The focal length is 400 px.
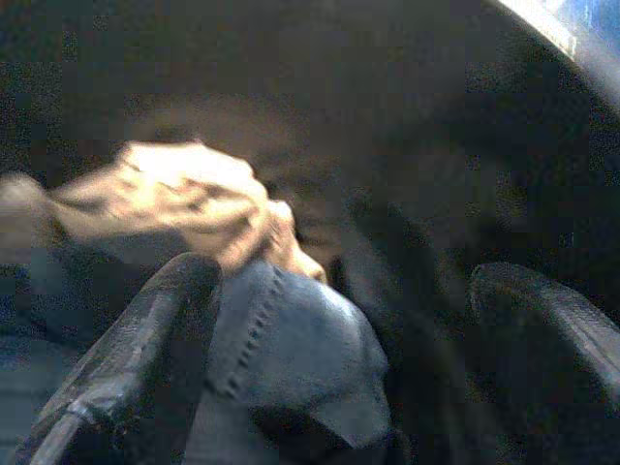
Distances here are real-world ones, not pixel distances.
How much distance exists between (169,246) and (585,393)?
7.05 inches

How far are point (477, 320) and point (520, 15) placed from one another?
75mm

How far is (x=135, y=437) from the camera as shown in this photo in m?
0.06

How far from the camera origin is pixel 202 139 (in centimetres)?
23.0

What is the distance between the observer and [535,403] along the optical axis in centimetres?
7.8

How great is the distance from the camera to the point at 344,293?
0.867ft

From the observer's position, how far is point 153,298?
0.07 meters

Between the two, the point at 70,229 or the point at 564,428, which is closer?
the point at 564,428

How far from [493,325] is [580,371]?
3.0 cm

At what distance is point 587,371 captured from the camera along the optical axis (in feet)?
0.21

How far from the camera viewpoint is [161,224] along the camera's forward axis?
0.20 meters

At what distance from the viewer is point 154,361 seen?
0.06m

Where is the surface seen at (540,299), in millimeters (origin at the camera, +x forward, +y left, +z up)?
(76, -44, -14)

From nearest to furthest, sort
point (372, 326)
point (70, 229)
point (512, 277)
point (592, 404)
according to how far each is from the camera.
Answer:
point (592, 404) → point (512, 277) → point (70, 229) → point (372, 326)

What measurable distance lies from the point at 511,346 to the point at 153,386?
7.3cm

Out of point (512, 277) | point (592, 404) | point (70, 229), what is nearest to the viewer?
point (592, 404)

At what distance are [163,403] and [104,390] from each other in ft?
0.04

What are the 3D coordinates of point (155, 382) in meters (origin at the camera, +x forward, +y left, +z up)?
(0.062, 0.025, -0.024)

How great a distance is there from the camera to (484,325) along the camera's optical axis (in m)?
0.10

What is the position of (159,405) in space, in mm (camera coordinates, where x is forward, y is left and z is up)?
(63, 25, -29)

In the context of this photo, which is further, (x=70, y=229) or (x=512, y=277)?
(x=70, y=229)

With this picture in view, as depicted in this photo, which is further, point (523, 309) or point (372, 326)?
point (372, 326)
